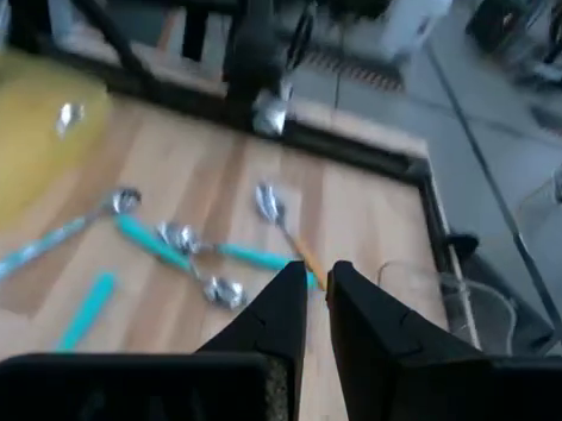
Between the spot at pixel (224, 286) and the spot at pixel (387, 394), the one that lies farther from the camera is the spot at pixel (224, 286).
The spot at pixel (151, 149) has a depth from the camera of 24.1 in.
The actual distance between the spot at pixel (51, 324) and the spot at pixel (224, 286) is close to 7.4 in.
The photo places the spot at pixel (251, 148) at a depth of 27.1 in.
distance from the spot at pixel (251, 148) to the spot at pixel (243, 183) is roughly 3.9 in
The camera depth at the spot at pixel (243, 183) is 24.3 in.
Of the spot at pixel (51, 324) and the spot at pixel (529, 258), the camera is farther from the spot at pixel (529, 258).
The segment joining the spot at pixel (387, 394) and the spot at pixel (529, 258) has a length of 100.8 in.
